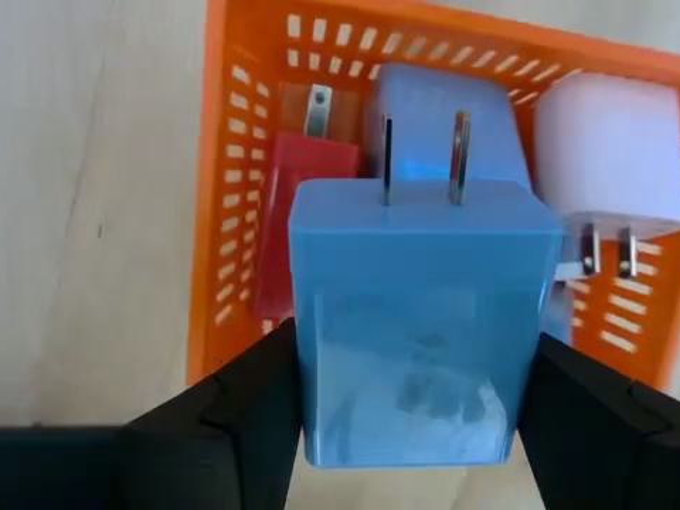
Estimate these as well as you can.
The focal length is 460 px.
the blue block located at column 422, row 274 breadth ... 4.2 cm
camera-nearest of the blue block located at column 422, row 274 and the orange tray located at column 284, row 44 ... The blue block
